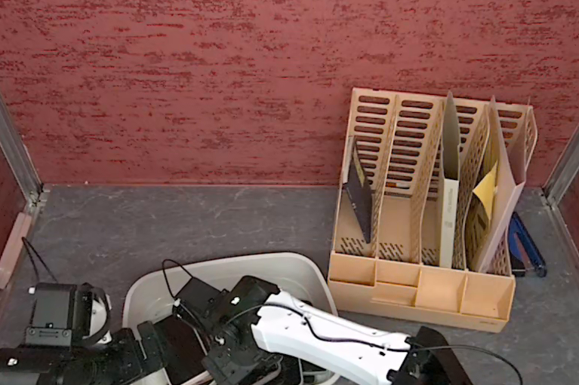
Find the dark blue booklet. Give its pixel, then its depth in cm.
(356, 187), 112.0 cm
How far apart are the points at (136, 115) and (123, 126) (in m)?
0.044
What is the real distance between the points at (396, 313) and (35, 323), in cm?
65.4
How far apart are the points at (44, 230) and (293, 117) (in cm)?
57.5
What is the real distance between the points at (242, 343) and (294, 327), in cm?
9.0
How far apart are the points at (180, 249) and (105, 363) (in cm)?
47.2
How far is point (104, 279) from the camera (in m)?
1.085
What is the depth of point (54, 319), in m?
0.596
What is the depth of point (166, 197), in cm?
122.2
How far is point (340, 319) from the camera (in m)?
0.618
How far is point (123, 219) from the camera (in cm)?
118.1
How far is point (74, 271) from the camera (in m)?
1.088
